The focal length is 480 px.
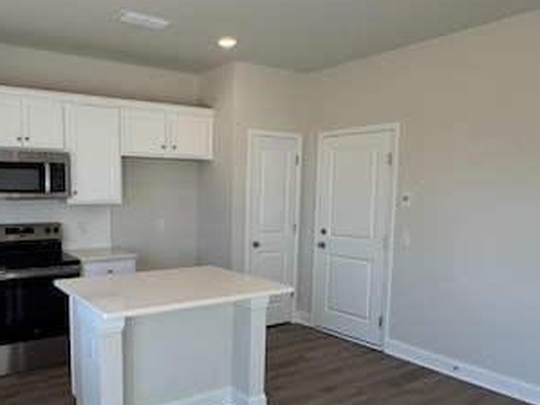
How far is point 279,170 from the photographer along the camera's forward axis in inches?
201

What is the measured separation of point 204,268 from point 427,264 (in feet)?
6.38

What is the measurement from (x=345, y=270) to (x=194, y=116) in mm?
2146

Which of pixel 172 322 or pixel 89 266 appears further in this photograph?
pixel 89 266

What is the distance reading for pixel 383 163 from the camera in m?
4.60

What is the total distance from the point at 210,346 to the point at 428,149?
2473mm

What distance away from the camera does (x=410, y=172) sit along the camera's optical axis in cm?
439

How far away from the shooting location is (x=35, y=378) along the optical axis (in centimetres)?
335

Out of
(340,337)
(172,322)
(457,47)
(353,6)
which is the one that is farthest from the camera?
(340,337)

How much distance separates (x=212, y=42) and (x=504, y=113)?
2279 millimetres

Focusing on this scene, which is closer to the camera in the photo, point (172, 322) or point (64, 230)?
point (172, 322)

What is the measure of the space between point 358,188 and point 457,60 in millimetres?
1324

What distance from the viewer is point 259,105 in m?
4.90

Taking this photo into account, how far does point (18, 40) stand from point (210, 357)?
301 cm

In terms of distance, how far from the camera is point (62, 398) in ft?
10.0

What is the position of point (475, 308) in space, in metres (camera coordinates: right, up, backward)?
(1.55, -0.84, -3.96)

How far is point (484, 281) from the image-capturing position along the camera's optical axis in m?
3.91

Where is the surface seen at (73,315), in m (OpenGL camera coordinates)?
(-1.22, -0.70, -2.75)

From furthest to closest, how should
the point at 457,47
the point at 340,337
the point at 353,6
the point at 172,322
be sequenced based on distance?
1. the point at 340,337
2. the point at 457,47
3. the point at 353,6
4. the point at 172,322

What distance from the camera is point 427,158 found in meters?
4.28

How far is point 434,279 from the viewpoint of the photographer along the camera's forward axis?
4.21 m

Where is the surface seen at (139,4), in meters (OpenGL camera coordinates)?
(-0.89, 1.31, -3.22)
